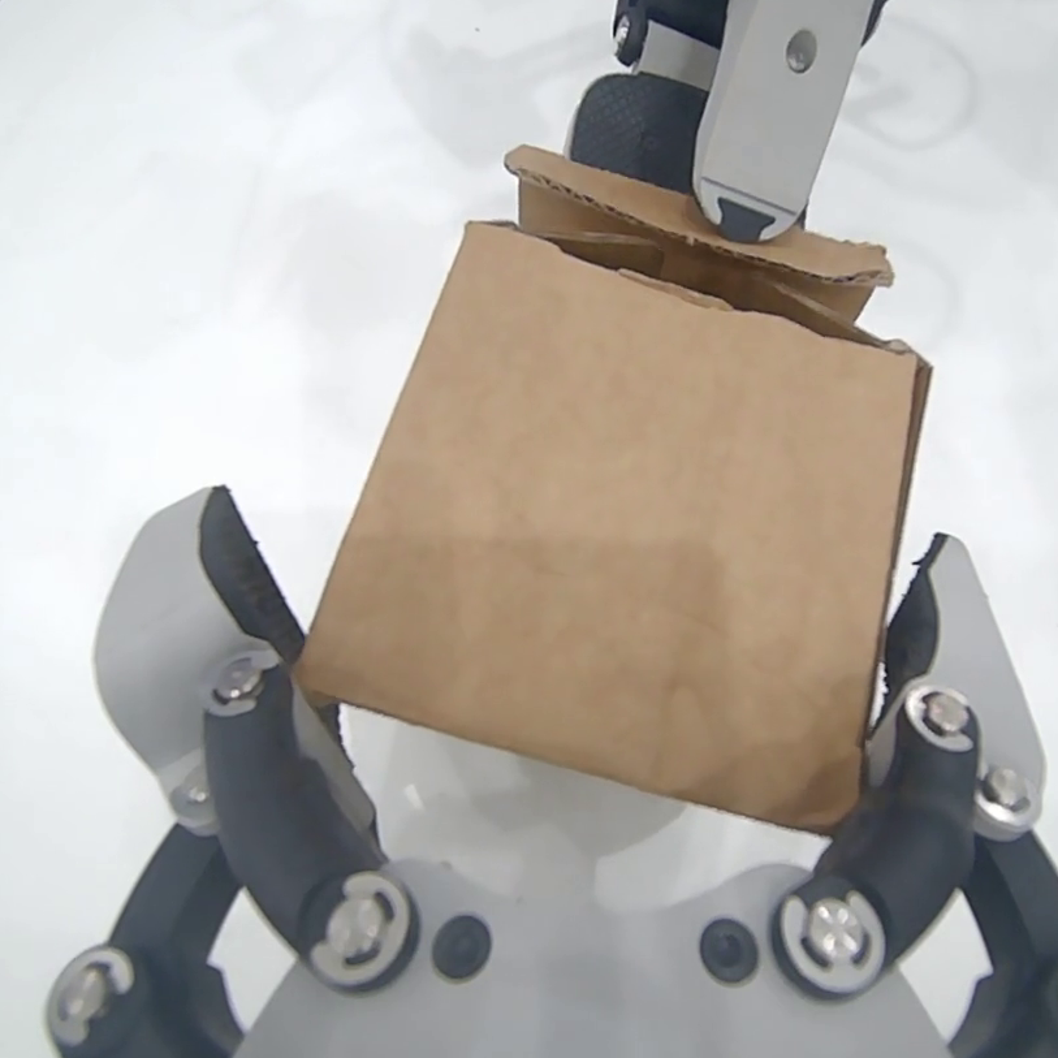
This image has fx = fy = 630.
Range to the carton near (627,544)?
9.0 cm, roughly.
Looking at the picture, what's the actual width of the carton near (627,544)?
I'd estimate 8.0 cm.
